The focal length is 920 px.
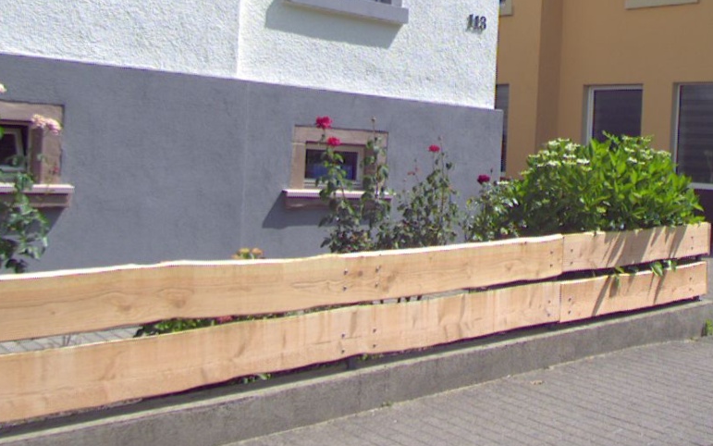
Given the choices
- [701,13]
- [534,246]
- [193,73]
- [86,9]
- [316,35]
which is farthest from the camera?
[701,13]

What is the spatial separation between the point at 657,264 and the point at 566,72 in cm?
937

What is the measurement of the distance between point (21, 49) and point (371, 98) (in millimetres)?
2925

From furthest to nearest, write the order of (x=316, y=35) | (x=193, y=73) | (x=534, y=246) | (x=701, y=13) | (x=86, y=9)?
(x=701, y=13) > (x=316, y=35) > (x=193, y=73) > (x=86, y=9) > (x=534, y=246)

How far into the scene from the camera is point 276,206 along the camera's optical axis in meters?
7.21

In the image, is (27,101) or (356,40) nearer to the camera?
(27,101)

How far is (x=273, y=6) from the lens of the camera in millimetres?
7101

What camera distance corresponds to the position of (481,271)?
5324mm

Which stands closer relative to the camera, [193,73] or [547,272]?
[547,272]

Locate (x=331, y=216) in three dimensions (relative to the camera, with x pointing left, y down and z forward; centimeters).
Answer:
(16, -5, 614)

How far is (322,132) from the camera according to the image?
7.42 metres

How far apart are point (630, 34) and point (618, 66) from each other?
533 millimetres

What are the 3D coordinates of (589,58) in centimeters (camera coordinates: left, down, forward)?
(-392, -265, 1503)

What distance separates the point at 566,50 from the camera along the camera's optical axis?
15.4 metres

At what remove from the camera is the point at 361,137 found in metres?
7.67

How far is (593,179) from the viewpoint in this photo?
6.41m

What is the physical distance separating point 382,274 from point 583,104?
11.2 meters

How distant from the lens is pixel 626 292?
6313 mm

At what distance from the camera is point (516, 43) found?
1550cm

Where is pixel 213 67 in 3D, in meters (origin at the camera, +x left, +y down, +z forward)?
(1.03, -1.09, 6.67)

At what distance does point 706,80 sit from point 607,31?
1932 millimetres

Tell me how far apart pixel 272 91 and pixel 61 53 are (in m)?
1.66
